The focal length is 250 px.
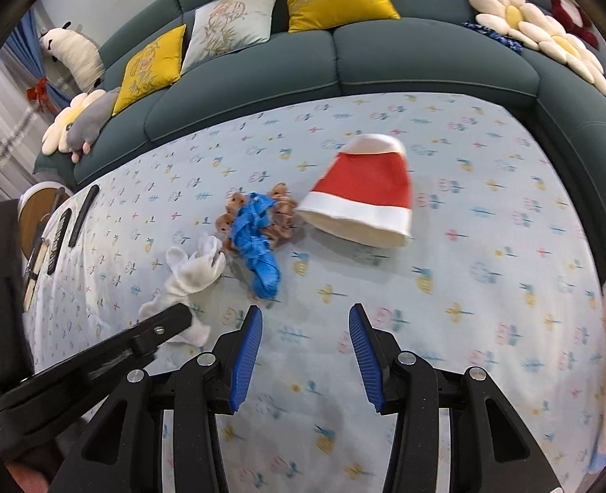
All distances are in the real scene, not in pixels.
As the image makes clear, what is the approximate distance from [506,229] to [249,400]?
0.25m

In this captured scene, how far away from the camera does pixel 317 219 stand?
0.19 meters

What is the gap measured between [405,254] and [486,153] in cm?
16.4

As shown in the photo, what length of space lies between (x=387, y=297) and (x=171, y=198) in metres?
0.28

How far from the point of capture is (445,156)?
211 millimetres

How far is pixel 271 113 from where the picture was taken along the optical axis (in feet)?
1.05

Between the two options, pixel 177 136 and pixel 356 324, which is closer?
pixel 356 324

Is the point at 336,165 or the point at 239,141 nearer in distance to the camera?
the point at 336,165

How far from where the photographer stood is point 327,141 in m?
0.26

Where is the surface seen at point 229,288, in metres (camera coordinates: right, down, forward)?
(-0.064, 0.036, 0.205)

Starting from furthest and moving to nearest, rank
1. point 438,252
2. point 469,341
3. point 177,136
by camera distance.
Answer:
point 177,136
point 438,252
point 469,341

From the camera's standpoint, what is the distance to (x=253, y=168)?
0.883 ft

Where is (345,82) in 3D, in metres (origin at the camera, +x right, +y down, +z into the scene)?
(0.114, -0.452, 0.564)

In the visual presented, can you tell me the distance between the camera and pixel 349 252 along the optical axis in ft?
0.63

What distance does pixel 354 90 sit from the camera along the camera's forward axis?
1.895 ft

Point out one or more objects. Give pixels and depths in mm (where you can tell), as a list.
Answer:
- crumpled blue wrapper (256, 238): 189 mm
- brown scrap (281, 211): 205 mm
- dark green sofa (343, 67): 536 mm
- pale cushion (228, 24)
- daisy pillow (542, 36)

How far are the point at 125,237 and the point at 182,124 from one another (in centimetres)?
58.4

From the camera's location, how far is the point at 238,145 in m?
0.30
